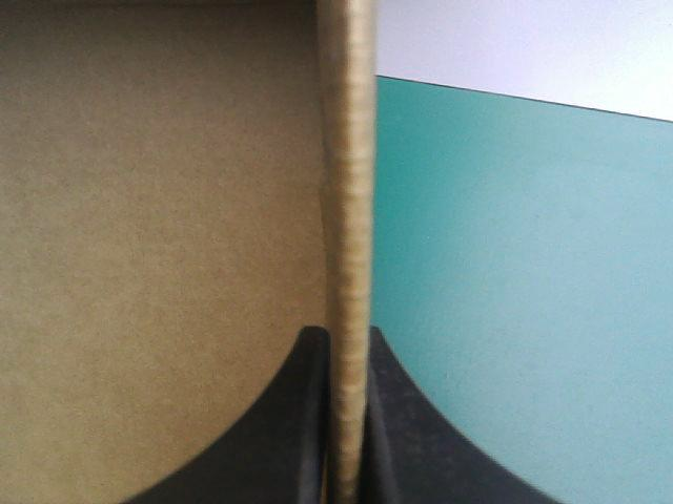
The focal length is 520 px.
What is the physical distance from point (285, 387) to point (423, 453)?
0.03 meters

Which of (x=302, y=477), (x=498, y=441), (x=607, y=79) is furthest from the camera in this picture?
(x=607, y=79)

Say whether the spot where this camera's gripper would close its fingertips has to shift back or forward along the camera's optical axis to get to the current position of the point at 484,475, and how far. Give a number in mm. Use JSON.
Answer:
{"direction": "back", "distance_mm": 57}

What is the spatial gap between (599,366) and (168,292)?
0.29m

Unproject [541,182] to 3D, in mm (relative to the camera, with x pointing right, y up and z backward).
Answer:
(165, 37, -419)

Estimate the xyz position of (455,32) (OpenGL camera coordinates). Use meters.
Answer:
(0.121, 0.197, -0.527)

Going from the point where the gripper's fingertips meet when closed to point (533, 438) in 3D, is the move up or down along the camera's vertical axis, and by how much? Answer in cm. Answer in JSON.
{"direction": "down", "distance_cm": 9.8}

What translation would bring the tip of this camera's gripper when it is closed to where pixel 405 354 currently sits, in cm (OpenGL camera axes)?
(4.8, -5.8, -24.5)

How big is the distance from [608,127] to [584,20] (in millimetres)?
132

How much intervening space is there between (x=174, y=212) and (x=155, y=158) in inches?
0.71

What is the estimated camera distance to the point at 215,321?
17.3cm

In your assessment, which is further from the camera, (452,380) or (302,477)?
(452,380)

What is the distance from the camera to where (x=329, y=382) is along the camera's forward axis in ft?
0.30

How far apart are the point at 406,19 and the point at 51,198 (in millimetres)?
467

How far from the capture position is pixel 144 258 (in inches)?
6.71

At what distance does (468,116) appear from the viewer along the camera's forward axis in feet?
1.55

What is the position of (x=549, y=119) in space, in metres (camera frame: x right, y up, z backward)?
(0.185, 0.094, -0.451)

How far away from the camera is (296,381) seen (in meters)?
0.09

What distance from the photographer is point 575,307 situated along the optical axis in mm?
359

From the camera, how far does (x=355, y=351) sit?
0.261 ft

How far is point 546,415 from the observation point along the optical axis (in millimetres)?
328

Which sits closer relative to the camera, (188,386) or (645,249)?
(188,386)

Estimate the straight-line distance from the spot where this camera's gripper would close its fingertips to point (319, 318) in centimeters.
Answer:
4.6

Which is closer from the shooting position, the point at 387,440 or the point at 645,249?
the point at 387,440

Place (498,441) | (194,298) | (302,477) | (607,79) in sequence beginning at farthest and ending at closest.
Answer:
1. (607,79)
2. (498,441)
3. (194,298)
4. (302,477)

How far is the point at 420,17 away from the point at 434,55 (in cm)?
5.8

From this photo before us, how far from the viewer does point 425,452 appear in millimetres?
71
